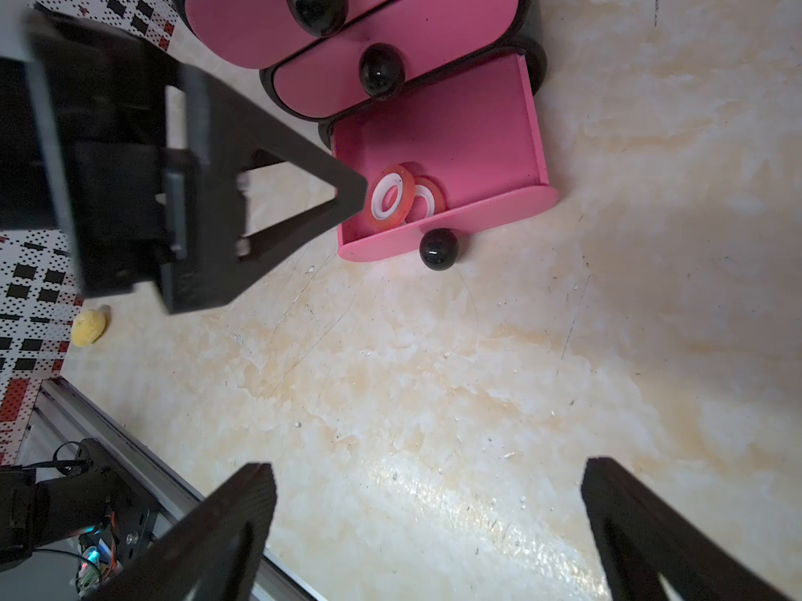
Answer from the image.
Report the depth value at the smaller knob at column 382, row 65. Answer in a sentence. The distance between the lens and the smaller knob at column 382, row 65 is 9 inches.
Relative to the gripper, how far over to the left or right is the smaller knob at column 382, row 65? Answer in a sentence. The TCP must translate sideways to align with the smaller knob at column 382, row 65, by 1 inch left.
Would the jaws have to travel up or down in the wrist-cam image to be aimed directly at the smaller knob at column 382, row 65? Answer in a sentence. In the camera picture, the vertical way to aim at the smaller knob at column 382, row 65 is up.
